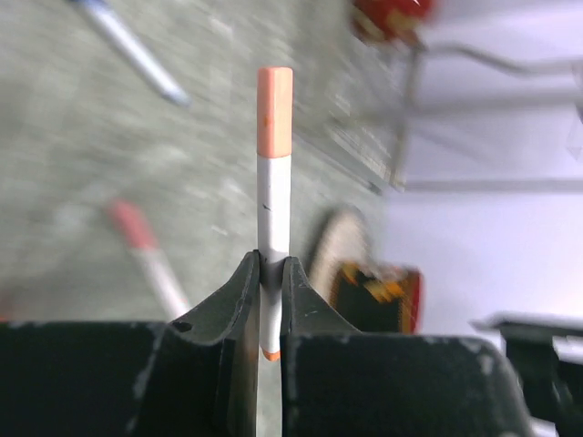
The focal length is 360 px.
What distance is the spot at pixel (145,373) from the camera at? Roughly 3.2 cm from the viewpoint.
Tell me the distance from the viewpoint to the spot at pixel (338,27). It's 36.4 cm away.
how far is it the spot at pixel (46,378) to the spot at pixel (275,129) Close to 9.7 cm.
How distant is the spot at pixel (270,144) from the spot at pixel (430,36)? That's roughly 87.0 cm.
Along the viewing direction, how far away is the spot at pixel (46,378)? I'd say 3.1 cm.
please estimate depth for the spot at pixel (24,228) It's roughly 16.4 cm from the lens.
Can you tell if the spot at pixel (275,129) is closer to the camera than the spot at pixel (430,36)? Yes or no? Yes.
